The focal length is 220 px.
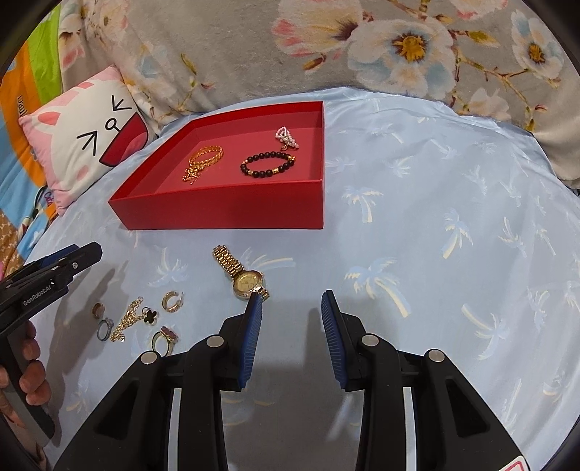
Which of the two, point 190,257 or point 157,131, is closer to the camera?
point 190,257

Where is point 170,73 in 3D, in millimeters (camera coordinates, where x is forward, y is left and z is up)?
(380, 304, 429)

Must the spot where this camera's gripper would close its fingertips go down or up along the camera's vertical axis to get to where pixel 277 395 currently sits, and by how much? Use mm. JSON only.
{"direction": "down", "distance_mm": 51}

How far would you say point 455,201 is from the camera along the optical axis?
0.607 feet

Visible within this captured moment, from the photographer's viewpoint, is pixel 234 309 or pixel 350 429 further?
pixel 234 309

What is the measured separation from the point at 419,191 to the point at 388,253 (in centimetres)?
9.6

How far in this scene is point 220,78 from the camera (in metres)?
0.398

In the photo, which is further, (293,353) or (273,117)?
(273,117)

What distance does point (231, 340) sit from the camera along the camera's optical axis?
0.264ft

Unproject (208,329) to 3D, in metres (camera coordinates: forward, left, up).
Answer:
(0.140, 0.058, -0.060)

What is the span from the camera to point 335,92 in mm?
374

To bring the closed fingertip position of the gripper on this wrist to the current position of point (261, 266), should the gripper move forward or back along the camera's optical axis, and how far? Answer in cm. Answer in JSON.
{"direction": "forward", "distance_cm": 4.3}

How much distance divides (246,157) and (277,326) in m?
0.244

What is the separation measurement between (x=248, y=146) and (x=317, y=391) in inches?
12.92

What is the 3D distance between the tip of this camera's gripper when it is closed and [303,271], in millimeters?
40

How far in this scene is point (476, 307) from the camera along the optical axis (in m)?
0.119

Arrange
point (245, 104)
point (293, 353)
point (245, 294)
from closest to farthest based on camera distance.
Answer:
1. point (293, 353)
2. point (245, 294)
3. point (245, 104)

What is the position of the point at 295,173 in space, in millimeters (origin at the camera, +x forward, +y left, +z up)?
(254, -5, 83)

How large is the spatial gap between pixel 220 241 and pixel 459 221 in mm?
227

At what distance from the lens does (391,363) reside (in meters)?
0.063

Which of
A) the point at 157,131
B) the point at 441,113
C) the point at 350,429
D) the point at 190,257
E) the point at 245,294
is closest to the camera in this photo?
the point at 350,429

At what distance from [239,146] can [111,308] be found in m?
0.292

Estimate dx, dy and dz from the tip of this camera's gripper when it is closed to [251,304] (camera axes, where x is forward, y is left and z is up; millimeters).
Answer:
(-23, 21, 7)

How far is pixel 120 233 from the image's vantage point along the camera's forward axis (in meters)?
0.228

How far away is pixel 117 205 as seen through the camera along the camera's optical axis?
0.196 m

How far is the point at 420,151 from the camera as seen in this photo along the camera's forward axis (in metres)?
0.250

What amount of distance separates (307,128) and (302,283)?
11.35 inches
